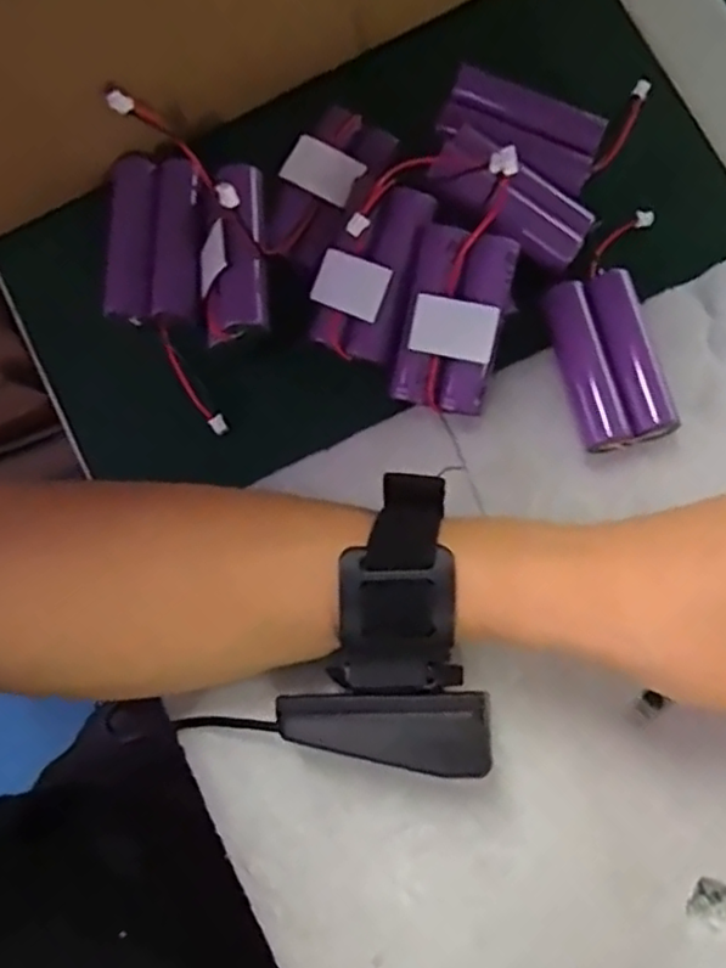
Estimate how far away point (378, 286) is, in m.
0.292
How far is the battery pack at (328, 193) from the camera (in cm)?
31.4
